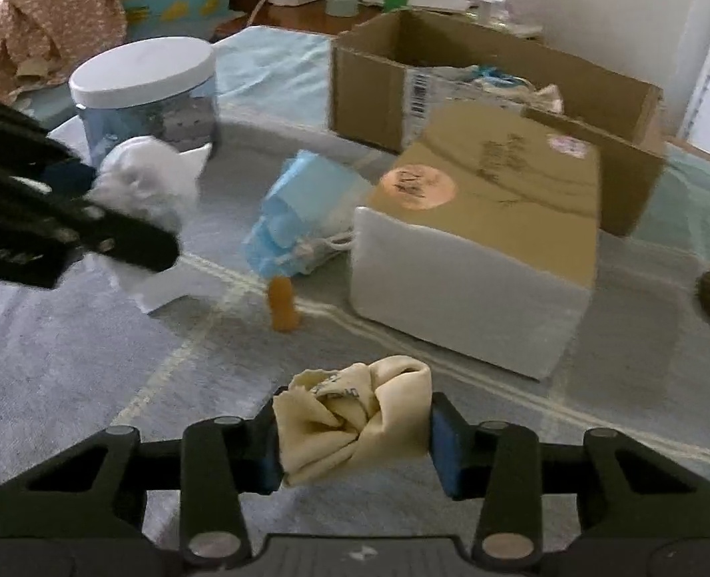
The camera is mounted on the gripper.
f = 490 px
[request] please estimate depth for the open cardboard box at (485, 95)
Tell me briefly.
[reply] Looking through the camera, the open cardboard box at (485, 95) is about 26.7 cm away.
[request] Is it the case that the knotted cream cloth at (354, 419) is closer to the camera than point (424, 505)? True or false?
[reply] True
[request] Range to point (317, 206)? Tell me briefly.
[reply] In this image, the depth of point (317, 206) is roughly 22.7 cm.
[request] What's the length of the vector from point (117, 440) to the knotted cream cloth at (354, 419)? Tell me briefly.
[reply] The straight-line distance between point (117, 440) and the knotted cream cloth at (354, 419) is 6.3 cm.
